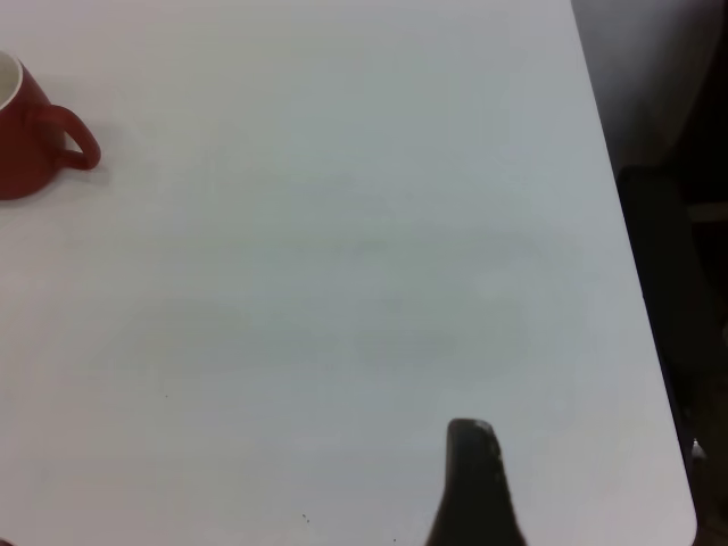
The camera sees the spot at pixel (290, 101) at a depth of 60.2 cm.
Of the spot at pixel (400, 97) and the spot at pixel (680, 190), the lower depth value goes to the spot at pixel (400, 97).
Measured in 3D, the distance from the spot at pixel (402, 347) to the spot at pixel (680, 190) is 65.3 cm.
